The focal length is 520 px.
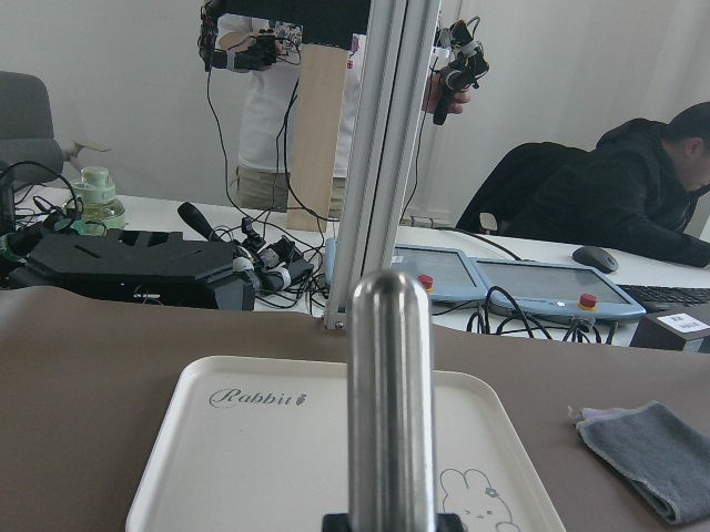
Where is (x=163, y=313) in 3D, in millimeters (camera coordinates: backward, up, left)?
(-586, -50, 218)

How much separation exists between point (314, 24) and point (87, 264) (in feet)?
2.20

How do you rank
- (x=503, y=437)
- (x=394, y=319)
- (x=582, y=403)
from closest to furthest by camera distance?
(x=394, y=319)
(x=503, y=437)
(x=582, y=403)

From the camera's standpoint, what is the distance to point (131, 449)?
1.306ft

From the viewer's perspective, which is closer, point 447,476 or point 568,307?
point 447,476

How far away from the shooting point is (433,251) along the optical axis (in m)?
1.10

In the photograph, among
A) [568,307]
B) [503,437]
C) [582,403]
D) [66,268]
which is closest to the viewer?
[503,437]

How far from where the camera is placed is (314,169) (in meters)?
1.14

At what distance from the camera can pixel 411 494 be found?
0.327 ft

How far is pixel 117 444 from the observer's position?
1.315 ft

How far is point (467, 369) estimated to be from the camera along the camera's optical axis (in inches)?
22.41

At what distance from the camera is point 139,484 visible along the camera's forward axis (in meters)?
0.37

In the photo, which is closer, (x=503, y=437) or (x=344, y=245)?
(x=503, y=437)

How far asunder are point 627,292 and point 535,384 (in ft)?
2.04

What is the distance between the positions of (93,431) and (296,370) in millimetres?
184

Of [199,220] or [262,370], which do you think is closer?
[262,370]

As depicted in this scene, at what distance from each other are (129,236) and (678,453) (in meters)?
0.70

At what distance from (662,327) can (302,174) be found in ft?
2.48

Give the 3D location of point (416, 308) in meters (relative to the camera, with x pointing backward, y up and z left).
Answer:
(-0.110, -0.008, -0.013)

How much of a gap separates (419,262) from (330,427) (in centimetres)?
61.4

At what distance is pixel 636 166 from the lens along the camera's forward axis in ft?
4.99

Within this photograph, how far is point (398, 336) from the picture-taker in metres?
0.11

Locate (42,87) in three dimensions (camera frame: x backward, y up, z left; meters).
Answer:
(-2.033, 0.721, 1.238)
